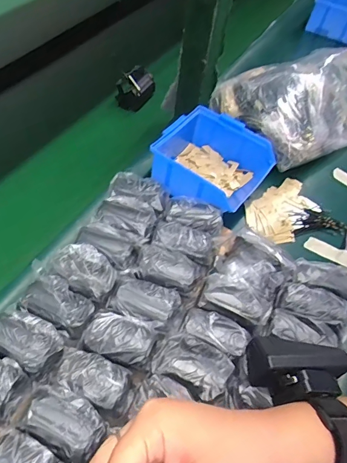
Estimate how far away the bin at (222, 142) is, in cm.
52.2
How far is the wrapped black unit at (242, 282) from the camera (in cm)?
41.9
